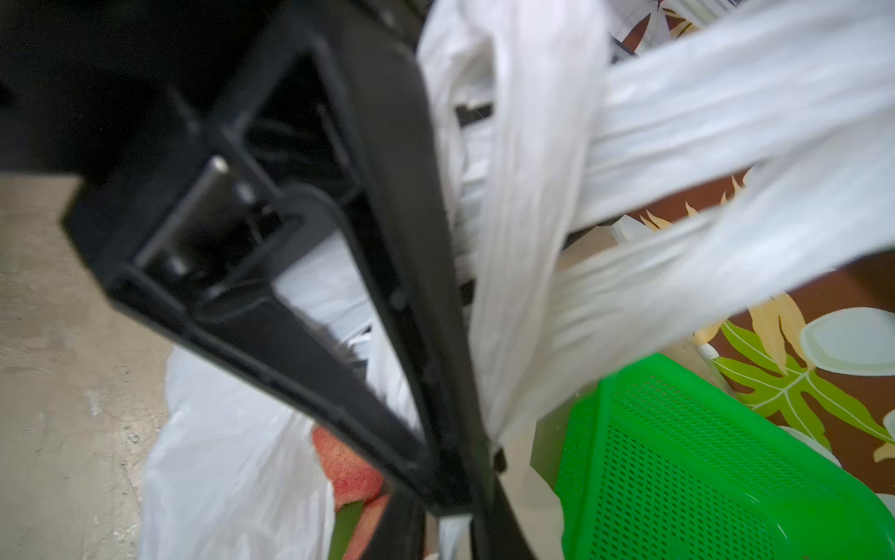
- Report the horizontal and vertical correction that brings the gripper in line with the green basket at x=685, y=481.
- 281 mm to the right; 277 mm down
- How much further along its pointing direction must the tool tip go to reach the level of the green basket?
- approximately 172 mm
